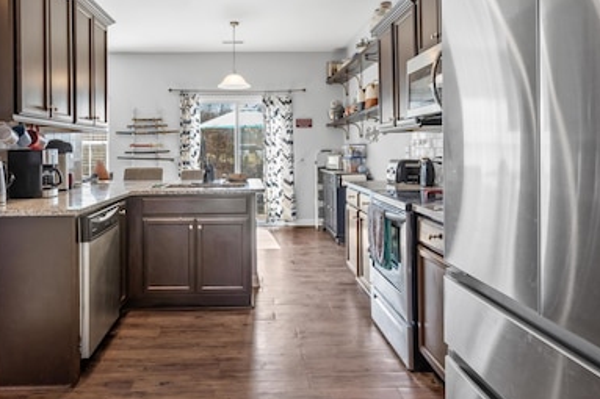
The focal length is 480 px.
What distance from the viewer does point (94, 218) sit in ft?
8.82

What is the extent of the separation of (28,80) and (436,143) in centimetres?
292

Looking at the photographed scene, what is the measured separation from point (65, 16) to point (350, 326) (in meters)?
2.83

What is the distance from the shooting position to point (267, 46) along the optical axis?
271 inches

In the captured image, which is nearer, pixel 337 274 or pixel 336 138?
pixel 337 274

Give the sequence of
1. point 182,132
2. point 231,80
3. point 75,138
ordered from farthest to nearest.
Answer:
point 182,132 > point 231,80 > point 75,138

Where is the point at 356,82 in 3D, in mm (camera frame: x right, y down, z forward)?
(764, -1641, 6632)

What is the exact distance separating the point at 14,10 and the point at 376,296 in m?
2.81

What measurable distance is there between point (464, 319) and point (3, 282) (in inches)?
88.8

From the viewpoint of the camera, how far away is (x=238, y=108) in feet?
24.5

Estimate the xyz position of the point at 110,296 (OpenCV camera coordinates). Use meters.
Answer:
(-1.22, 0.62, 3.07)

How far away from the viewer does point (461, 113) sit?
4.10 feet

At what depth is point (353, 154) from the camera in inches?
256

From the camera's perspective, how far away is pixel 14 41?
7.69 feet

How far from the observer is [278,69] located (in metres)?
7.37

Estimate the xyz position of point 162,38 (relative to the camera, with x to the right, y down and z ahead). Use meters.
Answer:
(-1.88, -2.20, 6.21)

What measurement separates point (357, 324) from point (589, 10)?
2.88 m

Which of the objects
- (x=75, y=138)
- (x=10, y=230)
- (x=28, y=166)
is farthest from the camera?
(x=75, y=138)

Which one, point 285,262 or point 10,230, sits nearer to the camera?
point 10,230

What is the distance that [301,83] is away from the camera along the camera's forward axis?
7.42 metres

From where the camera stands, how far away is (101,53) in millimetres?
3788

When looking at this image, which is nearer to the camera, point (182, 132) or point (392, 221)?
point (392, 221)

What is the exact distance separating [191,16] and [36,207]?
11.2 feet
